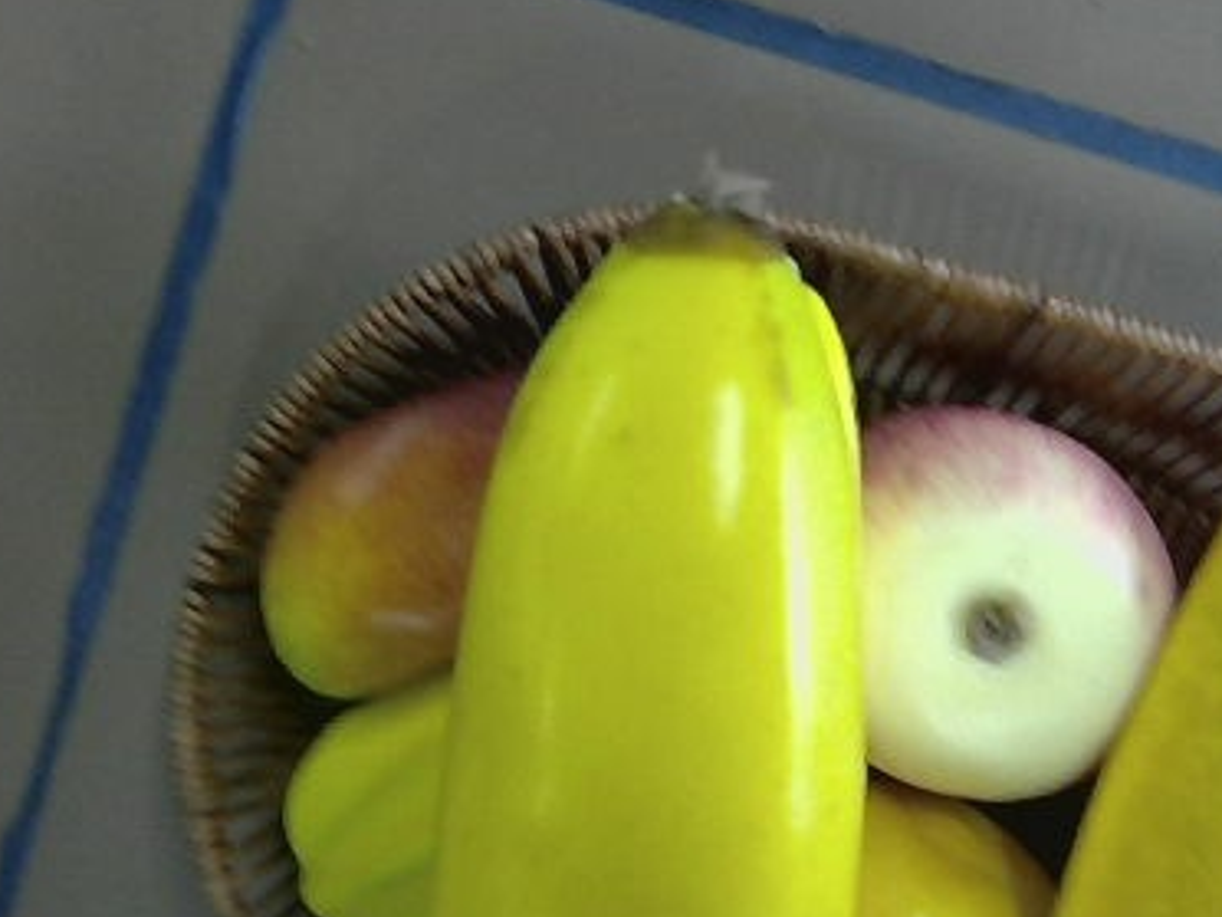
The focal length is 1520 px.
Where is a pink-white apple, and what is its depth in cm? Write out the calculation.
Position in the image: (1019, 586)
Opposite edges: (1019, 415), (1019, 797)
Size in the image = 797 - 415 = 382 px
Actual size ≈ 7.6 cm
Depth = focal length * actual size / size in the image = 1520 * 7.6 / 382 = 30.2 cm
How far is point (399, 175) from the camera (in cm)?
38.3
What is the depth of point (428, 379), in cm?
36.0
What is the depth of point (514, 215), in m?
0.381
